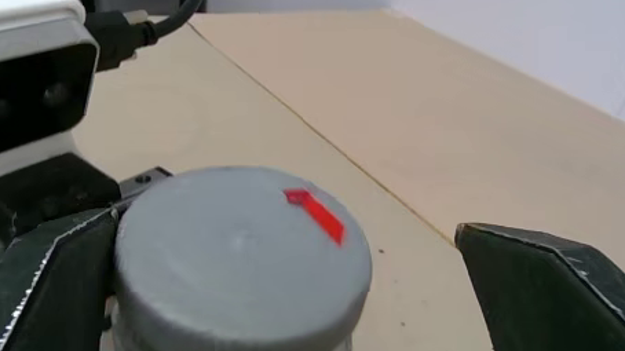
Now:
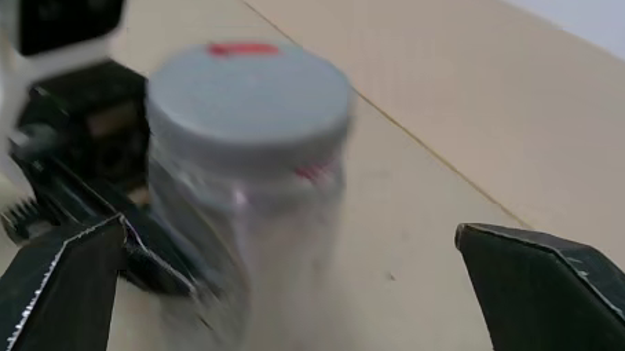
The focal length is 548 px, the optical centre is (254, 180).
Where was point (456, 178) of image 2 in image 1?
[459, 257]
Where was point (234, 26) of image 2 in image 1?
[220, 87]
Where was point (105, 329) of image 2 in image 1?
on the gripper
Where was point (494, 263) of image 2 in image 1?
on the gripper
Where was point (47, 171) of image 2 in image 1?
out of view
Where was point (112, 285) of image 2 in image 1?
on the gripper
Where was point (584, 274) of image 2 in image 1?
on the gripper
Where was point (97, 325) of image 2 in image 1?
on the gripper
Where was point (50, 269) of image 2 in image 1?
on the gripper
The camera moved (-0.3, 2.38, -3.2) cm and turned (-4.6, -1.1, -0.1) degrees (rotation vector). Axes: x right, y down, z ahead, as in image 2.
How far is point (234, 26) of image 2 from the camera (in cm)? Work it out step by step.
Match in image 1: (220, 87)
Lens distortion: small
Without the rotation = (220, 87) rotated by (4.6, 1.1, 0.1) degrees = (230, 41)
Parallax in y = 41 − 26 = 15 px
Pixels from centre = 41 − 180 = -139 px
Depth = (focal length × move down − pixels from centre × move ahead) ÷ parallax = (548 × 2.38 − (-139) × (-3.2)) ÷ 15 = (1304.24 − 444.8) ÷ 15 = 859.44 ÷ 15 = 57.3 cm
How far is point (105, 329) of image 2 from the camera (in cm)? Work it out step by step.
Match in image 1: it moves with the camera, so can't triangulate
Depth ≈ 8.9 cm
